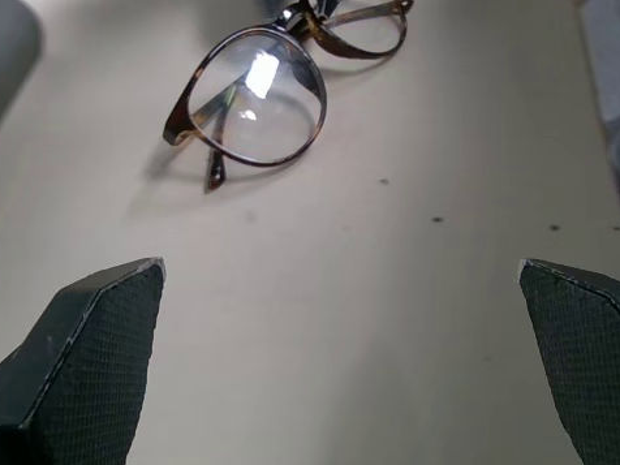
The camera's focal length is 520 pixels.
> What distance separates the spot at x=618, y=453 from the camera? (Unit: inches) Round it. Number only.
3
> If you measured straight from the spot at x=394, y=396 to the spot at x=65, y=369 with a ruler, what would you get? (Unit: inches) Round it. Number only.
4
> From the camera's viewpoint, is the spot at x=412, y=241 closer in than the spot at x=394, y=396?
no
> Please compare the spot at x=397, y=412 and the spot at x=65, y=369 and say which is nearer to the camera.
spot at x=65, y=369
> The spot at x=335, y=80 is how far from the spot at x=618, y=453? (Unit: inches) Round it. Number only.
6
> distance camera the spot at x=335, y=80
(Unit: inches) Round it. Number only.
8
